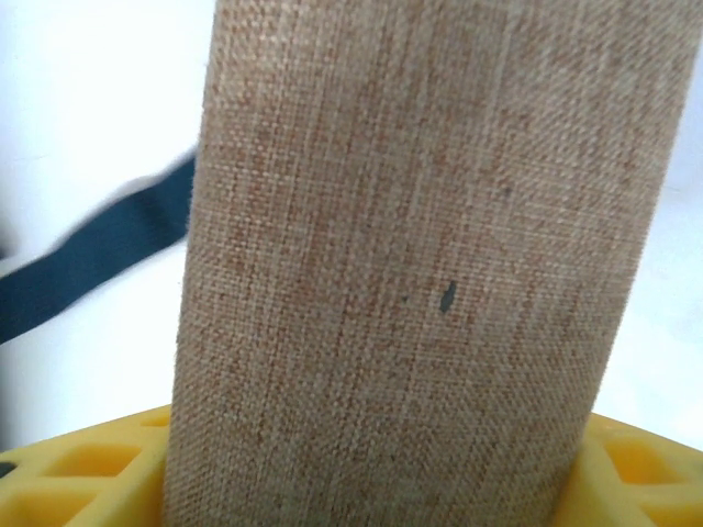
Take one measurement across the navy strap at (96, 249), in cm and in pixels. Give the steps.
True span ≈ 2.4 cm
Endpoints: (82, 225), (113, 277)
Span in pixels = √((113 − 82)² + (277 − 225)²) = 61 px
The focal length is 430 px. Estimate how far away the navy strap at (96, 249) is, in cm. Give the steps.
Depth = focal length × true span / span in pixels = 430 × 2.4 / 61 = 16.9 cm
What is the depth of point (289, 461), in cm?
6.1
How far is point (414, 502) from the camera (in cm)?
6.3
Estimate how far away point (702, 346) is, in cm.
14.5
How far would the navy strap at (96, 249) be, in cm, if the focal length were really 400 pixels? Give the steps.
Depth = focal length × true span / span in pixels = 400 × 2.4 / 61 = 15.7 cm
